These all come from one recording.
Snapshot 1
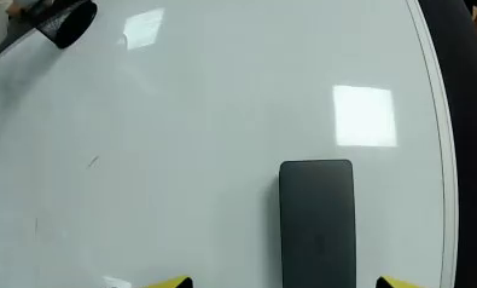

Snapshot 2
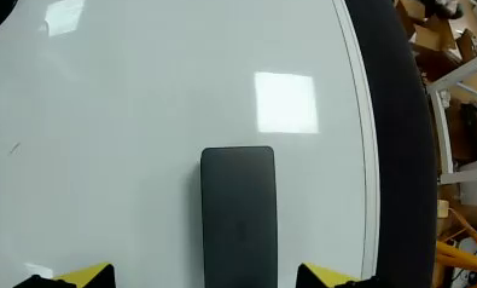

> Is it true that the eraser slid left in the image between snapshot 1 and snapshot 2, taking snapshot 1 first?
yes
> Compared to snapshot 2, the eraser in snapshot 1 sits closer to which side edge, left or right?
right
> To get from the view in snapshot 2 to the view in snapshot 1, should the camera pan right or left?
left
